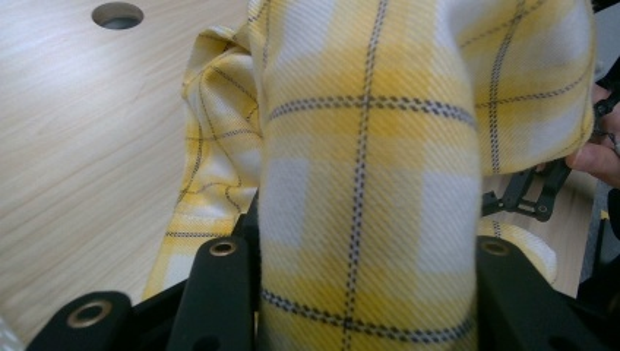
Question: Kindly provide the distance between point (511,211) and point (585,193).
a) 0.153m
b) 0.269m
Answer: a) 0.153m

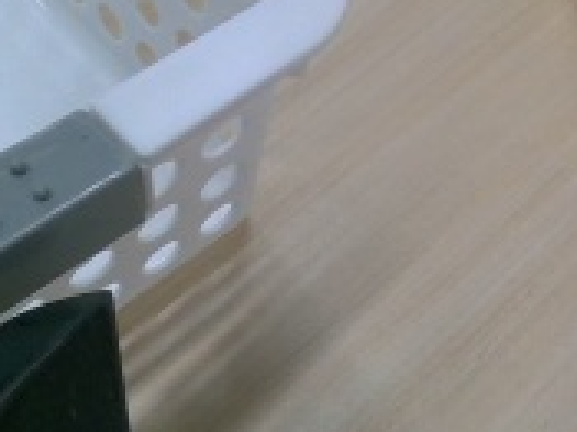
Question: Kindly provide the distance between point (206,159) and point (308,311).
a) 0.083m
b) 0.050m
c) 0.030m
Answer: b) 0.050m

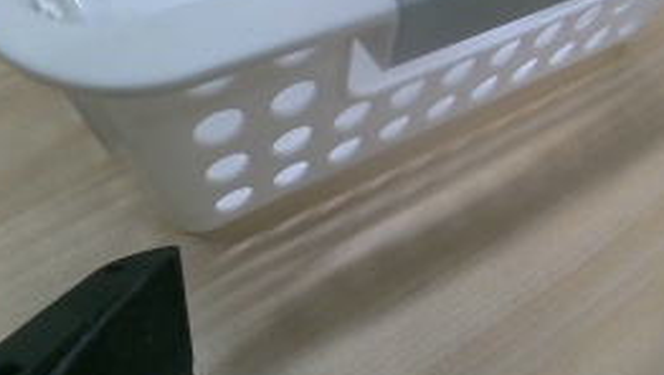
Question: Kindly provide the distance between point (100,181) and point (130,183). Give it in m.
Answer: 0.007m

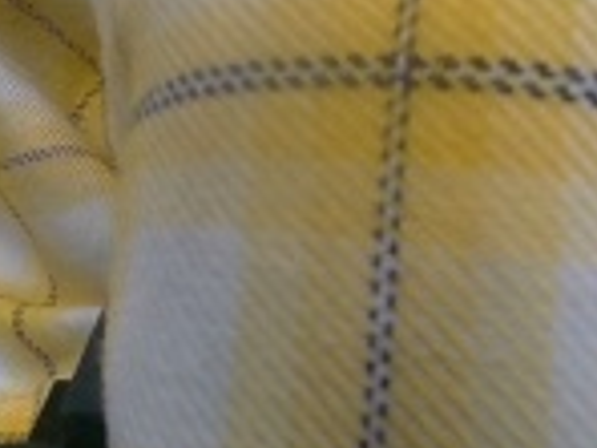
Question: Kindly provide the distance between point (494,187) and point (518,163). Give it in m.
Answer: 0.002m

